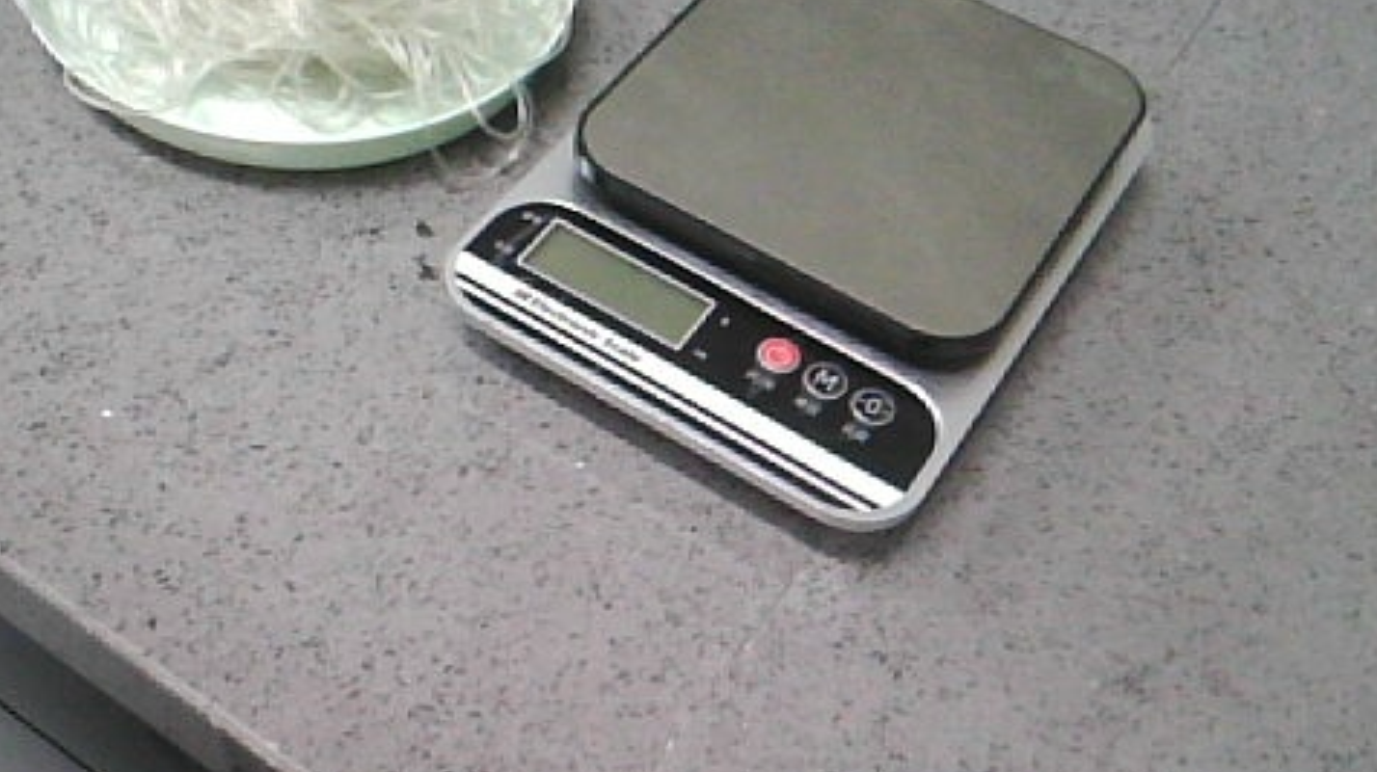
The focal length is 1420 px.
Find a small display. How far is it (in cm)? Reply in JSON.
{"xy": [646, 299], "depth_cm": 39.7}
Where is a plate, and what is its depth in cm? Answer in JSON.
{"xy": [221, 125], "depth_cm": 44.0}
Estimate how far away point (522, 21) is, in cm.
45.6
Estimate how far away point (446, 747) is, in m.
0.340
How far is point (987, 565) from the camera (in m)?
0.381
